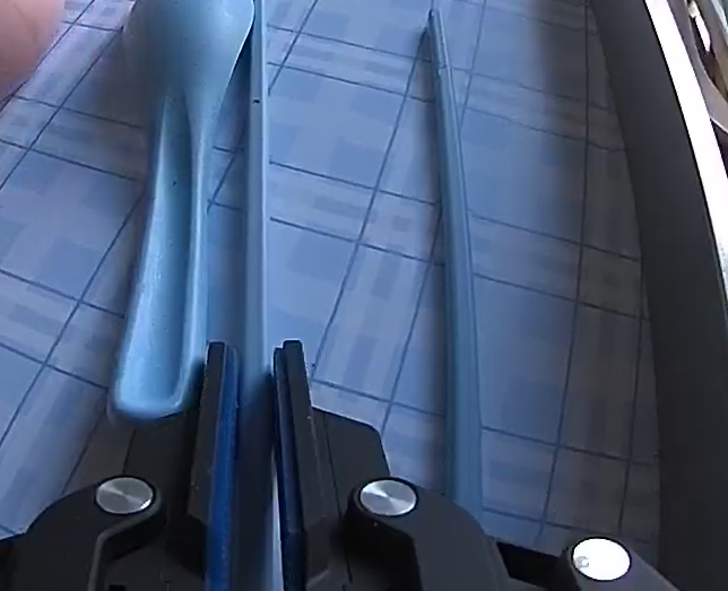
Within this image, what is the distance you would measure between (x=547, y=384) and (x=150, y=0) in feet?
0.45

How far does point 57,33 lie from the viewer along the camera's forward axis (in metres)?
0.17

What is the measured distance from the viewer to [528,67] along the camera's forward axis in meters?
0.19

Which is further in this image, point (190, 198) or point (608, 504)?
point (190, 198)

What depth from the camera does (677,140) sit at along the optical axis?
0.439 ft

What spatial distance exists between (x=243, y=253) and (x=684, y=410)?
97 millimetres

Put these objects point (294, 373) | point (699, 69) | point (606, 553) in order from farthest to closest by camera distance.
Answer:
point (699, 69) > point (294, 373) > point (606, 553)

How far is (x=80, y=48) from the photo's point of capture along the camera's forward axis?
0.18 meters

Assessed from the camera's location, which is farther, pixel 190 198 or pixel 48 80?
pixel 48 80

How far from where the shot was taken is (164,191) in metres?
0.15

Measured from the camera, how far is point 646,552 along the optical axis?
0.12m

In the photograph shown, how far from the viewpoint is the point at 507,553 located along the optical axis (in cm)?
8.3

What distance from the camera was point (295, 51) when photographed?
18.5 centimetres

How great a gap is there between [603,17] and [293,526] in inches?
7.14

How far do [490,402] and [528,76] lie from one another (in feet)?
0.33

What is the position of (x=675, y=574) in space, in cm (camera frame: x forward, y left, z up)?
(11.4, -5.9, -5.3)

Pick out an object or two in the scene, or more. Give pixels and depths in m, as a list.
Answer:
- blue spoon (176, 157): 0.153 m
- steel tray (708, 248): 0.116 m
- blue chopstick (256, 157): 0.161 m

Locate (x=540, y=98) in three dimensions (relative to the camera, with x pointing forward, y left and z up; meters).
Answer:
(0.186, -0.051, 0.053)
